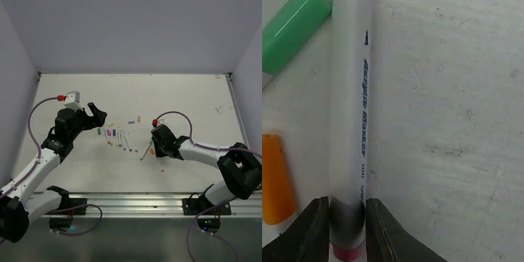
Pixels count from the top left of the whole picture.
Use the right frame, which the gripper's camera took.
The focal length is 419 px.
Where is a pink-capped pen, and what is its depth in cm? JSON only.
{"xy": [350, 113], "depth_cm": 13.7}
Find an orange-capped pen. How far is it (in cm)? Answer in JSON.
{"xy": [268, 181], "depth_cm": 14.7}
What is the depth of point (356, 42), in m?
0.132
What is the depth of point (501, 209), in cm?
15.6
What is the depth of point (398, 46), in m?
0.141
